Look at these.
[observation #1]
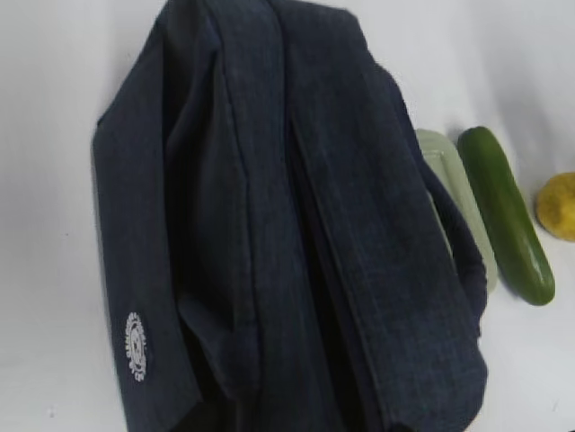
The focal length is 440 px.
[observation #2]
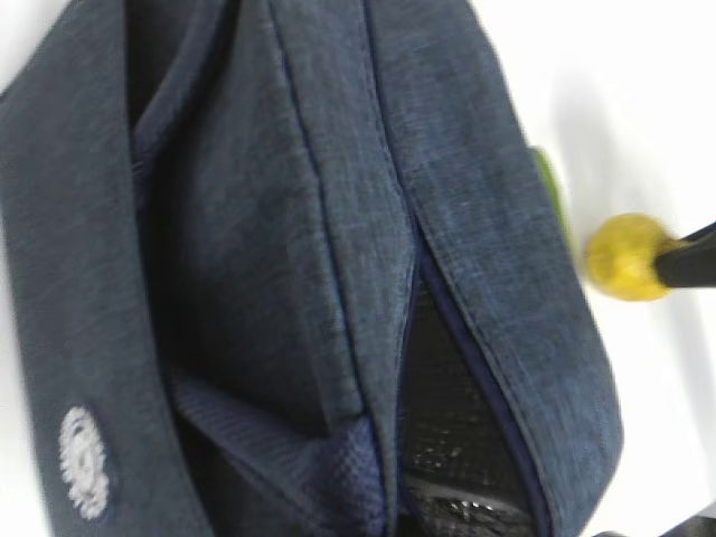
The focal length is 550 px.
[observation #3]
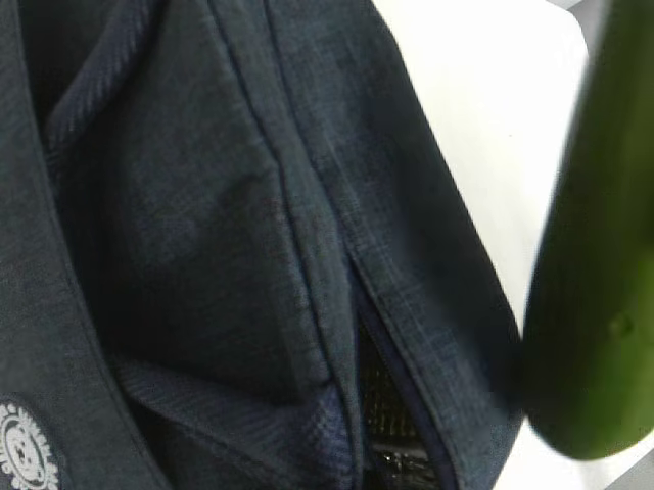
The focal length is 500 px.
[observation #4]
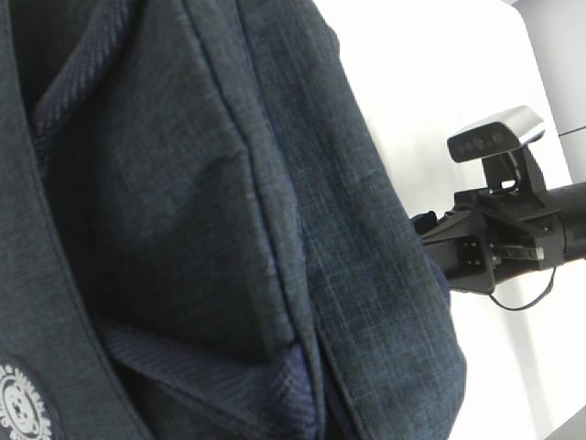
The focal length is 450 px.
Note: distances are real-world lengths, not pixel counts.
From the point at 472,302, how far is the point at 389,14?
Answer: 37.1 centimetres
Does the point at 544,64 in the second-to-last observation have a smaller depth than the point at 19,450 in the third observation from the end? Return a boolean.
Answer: false
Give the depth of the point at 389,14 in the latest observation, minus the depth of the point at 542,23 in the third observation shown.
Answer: -15.4 centimetres
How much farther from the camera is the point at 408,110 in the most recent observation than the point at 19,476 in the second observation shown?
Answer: 27.5 centimetres
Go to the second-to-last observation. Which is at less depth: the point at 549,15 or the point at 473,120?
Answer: the point at 473,120
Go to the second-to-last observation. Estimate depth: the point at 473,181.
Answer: 54.1 centimetres
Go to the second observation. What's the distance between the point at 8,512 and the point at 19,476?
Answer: 1.8 centimetres
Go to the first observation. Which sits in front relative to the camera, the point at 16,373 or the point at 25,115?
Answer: the point at 16,373
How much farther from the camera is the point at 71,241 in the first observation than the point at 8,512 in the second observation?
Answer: 6.0 centimetres
